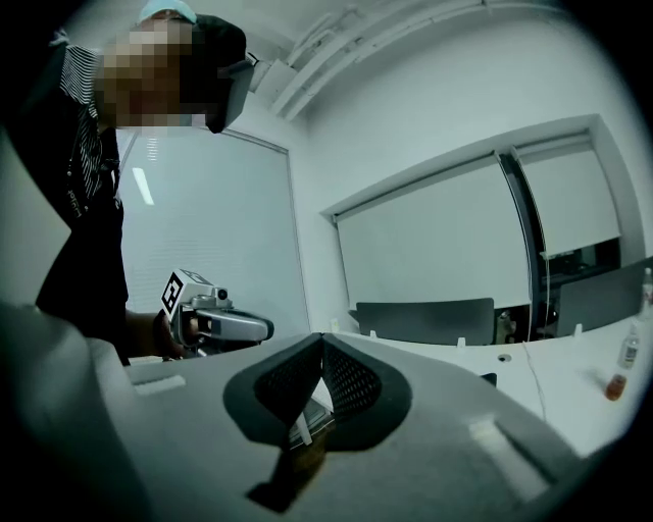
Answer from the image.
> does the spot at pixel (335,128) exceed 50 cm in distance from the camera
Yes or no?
yes
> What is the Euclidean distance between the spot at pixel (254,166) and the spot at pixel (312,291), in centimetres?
about 98.0 cm
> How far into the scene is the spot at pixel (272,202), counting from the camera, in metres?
about 1.000 m
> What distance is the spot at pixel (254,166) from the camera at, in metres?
about 0.920 m
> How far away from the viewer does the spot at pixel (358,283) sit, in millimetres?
about 1199 mm
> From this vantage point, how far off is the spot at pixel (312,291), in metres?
about 1.098 m
